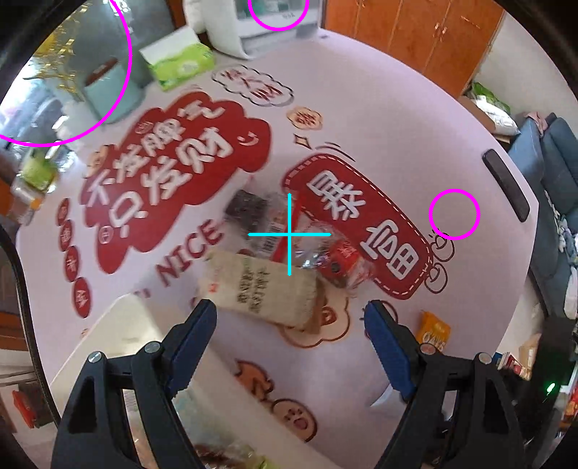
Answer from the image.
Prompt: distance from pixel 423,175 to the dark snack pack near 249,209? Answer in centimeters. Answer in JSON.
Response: {"result_cm": 24.9}

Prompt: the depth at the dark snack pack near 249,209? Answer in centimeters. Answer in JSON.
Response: {"result_cm": 23.6}

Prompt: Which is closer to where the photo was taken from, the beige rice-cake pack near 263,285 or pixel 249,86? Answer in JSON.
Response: {"result": "beige rice-cake pack near 263,285"}

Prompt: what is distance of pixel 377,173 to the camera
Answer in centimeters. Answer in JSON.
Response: {"result_cm": 26.7}

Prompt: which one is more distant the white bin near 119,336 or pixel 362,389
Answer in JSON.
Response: {"result": "pixel 362,389"}

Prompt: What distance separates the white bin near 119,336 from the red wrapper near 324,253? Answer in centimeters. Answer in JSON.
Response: {"result_cm": 22.8}

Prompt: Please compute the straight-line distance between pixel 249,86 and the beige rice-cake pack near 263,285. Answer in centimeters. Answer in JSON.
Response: {"result_cm": 35.1}

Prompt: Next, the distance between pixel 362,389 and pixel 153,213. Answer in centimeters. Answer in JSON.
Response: {"result_cm": 32.9}

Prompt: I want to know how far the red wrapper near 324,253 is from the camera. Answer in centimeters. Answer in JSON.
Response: {"result_cm": 20.7}

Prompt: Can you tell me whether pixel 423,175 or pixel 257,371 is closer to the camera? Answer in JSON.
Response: {"result": "pixel 257,371"}

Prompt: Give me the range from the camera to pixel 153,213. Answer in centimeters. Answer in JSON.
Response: {"result_cm": 25.3}

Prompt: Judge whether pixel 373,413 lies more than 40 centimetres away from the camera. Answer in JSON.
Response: {"result": false}

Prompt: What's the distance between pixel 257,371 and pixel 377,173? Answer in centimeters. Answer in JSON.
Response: {"result_cm": 27.8}

